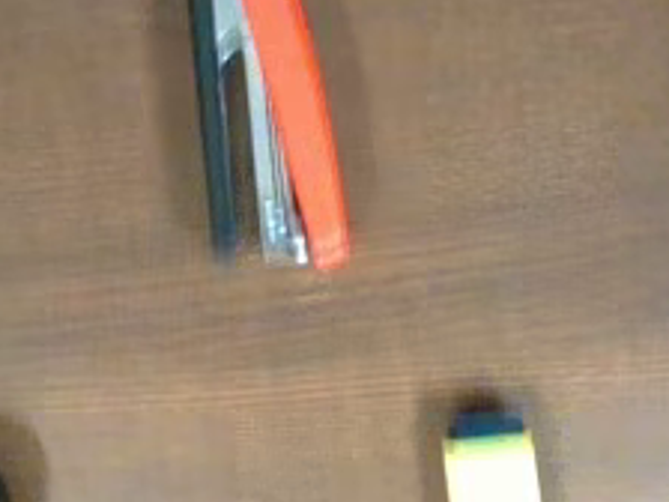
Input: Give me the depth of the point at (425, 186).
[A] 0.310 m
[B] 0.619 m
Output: A
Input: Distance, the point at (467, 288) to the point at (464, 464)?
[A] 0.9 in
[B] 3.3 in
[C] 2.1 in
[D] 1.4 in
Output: C
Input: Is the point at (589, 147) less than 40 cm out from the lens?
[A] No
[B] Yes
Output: B
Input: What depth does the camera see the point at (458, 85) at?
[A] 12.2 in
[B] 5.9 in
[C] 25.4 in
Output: A
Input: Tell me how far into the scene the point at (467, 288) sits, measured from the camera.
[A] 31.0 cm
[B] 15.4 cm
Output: A
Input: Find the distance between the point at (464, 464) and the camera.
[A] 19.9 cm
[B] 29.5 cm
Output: B
